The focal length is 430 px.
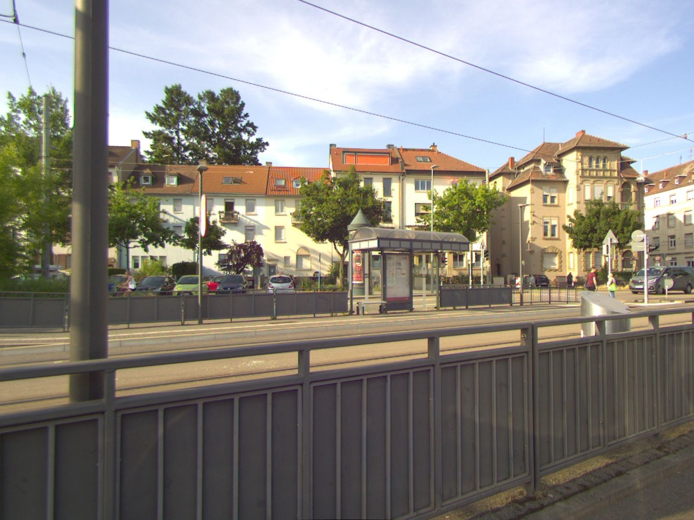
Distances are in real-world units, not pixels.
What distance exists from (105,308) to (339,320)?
6.40 meters

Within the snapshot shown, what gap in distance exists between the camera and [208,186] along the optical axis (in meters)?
47.7

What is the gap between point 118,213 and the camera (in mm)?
23773

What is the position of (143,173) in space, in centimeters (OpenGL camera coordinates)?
(-2315, 940, -4887)

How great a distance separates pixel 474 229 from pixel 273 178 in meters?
23.9

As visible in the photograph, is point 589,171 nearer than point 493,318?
No

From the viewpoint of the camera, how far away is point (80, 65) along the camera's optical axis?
4.44 ft

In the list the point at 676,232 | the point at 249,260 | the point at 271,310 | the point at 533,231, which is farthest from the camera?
the point at 676,232

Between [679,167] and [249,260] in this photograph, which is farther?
[679,167]

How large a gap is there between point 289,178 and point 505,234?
95.3ft

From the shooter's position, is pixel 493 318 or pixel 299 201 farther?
pixel 299 201

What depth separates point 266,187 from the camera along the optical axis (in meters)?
48.4

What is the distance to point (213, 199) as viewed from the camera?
4763cm

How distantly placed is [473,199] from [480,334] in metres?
29.6

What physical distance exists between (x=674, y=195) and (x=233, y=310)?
76.9 metres

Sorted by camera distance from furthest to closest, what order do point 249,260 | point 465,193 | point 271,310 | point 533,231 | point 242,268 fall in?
point 533,231, point 242,268, point 249,260, point 465,193, point 271,310

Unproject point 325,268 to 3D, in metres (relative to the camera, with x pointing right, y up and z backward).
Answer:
(-2.37, -0.95, -48.75)

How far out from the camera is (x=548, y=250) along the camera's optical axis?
51.8 m

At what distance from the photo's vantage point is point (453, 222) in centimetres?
4071

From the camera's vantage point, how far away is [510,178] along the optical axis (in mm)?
55956

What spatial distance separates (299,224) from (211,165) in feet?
62.0

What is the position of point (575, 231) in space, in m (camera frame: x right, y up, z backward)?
(23.33, 2.83, -43.42)

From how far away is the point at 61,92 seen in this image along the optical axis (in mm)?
1345
